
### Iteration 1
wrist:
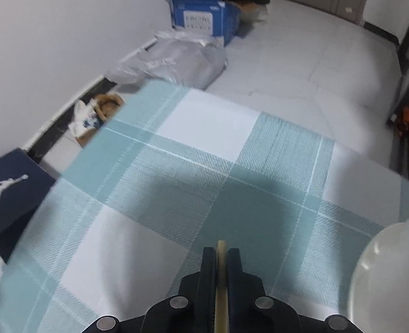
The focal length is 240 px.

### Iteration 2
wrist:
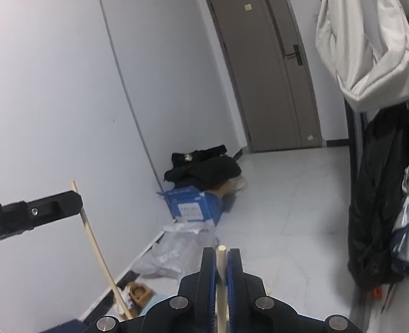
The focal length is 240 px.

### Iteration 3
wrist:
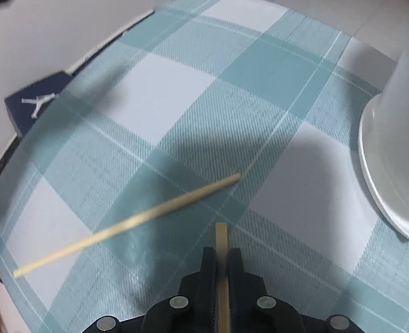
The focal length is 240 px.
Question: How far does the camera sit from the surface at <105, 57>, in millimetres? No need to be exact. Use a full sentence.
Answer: The camera is separated from the surface at <105, 57> by 203 millimetres.

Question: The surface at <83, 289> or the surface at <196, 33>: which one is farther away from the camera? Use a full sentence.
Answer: Measured from the camera, the farther of the surface at <83, 289> and the surface at <196, 33> is the surface at <196, 33>.

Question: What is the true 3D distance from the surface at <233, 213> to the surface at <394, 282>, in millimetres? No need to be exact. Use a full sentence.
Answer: Taking depth into account, the surface at <233, 213> and the surface at <394, 282> are 109 millimetres apart.

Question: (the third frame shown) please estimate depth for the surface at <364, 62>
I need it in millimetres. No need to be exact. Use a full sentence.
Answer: By my estimate, the surface at <364, 62> is 160 millimetres from the camera.

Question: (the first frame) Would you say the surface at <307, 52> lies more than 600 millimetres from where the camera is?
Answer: Yes.

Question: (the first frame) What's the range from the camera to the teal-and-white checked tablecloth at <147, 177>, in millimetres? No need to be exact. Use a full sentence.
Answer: Relative to the camera, the teal-and-white checked tablecloth at <147, 177> sits at a depth of 162 millimetres.

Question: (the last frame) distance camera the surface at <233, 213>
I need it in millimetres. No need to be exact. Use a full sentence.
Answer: By my estimate, the surface at <233, 213> is 126 millimetres from the camera.

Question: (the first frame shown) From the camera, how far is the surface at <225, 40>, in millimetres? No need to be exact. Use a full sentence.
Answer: The surface at <225, 40> appears at a camera distance of 1061 millimetres.

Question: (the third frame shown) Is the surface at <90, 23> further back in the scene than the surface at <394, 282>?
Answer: Yes.

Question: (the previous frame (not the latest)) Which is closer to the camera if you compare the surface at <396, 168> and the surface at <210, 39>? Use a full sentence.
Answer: Measured from the camera, the closer of the surface at <396, 168> and the surface at <210, 39> is the surface at <396, 168>.

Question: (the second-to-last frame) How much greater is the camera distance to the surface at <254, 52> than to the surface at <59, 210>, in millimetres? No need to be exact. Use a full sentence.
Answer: The depth gap between the surface at <59, 210> and the farther surface at <254, 52> is 2096 millimetres.

